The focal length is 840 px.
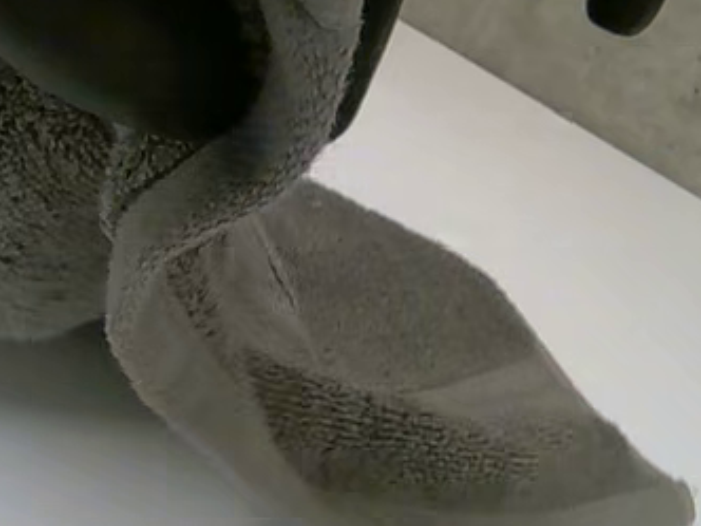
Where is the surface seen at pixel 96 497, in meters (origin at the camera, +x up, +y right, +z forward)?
(-0.097, -0.106, 0.345)

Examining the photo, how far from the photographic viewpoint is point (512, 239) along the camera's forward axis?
57.9 cm

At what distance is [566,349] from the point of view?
1.676 ft

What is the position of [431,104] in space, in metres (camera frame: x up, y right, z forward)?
(0.128, 0.065, 0.670)

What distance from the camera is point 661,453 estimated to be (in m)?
0.47

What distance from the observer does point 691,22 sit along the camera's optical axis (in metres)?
0.67

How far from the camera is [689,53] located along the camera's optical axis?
2.220 feet

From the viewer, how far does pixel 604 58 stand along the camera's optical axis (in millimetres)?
714

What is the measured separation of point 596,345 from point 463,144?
0.643 feet

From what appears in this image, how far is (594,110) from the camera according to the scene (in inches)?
28.85

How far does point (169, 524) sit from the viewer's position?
1.141ft

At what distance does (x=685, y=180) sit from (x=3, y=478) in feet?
1.91

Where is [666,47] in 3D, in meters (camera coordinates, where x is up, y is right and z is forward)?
(0.177, 0.257, 0.685)

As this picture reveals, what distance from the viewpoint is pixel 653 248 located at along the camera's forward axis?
2.035 feet
